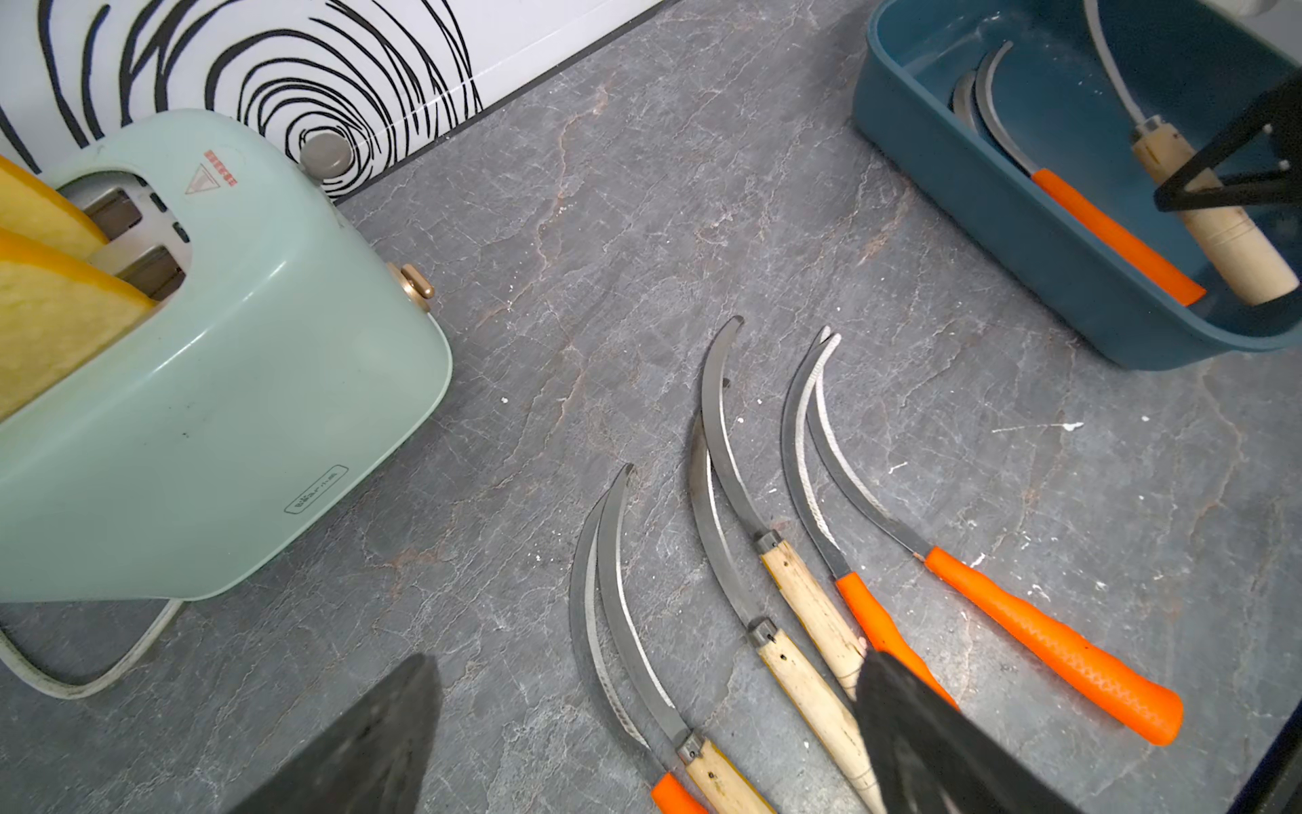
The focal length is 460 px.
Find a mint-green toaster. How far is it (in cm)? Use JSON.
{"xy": [173, 462], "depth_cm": 20.2}
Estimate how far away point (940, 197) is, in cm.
37.7
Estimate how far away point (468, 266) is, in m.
0.38
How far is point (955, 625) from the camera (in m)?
0.29
